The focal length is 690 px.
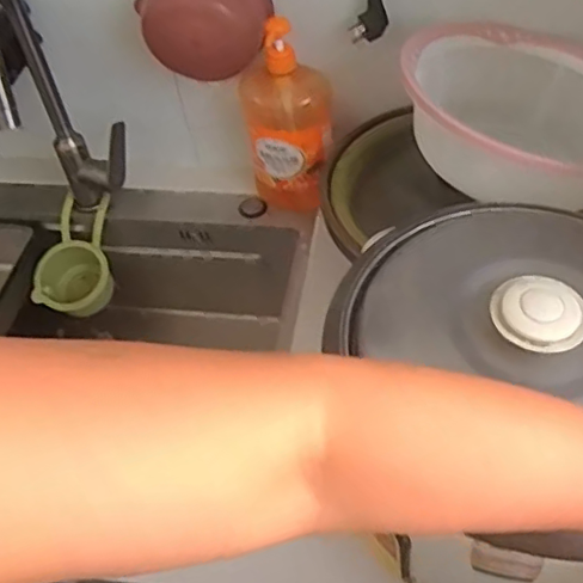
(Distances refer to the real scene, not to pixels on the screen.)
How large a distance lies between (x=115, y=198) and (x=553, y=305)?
2.190 feet

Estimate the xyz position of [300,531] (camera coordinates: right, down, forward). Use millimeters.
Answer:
(4, 112, 331)

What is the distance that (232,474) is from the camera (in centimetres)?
29.5

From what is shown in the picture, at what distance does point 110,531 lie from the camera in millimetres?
269

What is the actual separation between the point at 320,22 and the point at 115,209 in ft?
1.265

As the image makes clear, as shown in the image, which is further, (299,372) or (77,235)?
(77,235)

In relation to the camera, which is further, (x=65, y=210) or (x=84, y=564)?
(x=65, y=210)

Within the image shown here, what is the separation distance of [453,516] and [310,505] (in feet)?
0.233

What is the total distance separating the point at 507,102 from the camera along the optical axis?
2.674ft

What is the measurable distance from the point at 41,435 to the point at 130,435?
0.111 ft

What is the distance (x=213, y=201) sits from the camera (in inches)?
38.75

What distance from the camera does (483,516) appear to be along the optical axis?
0.338 m

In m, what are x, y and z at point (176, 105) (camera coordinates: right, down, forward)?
(-0.159, -0.257, 0.948)

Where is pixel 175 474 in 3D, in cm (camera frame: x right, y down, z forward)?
(-4.6, 7.3, 28.3)

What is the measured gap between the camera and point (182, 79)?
2.976 ft

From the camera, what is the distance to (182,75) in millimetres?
902

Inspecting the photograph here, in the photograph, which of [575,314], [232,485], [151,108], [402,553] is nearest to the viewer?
[232,485]

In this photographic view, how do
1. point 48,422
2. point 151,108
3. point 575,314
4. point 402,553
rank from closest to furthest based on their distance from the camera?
1. point 48,422
2. point 575,314
3. point 402,553
4. point 151,108

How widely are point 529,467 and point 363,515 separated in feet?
0.269

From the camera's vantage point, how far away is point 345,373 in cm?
32.2

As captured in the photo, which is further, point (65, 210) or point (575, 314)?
point (65, 210)

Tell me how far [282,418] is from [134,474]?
6.6 cm

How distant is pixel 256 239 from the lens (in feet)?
3.252
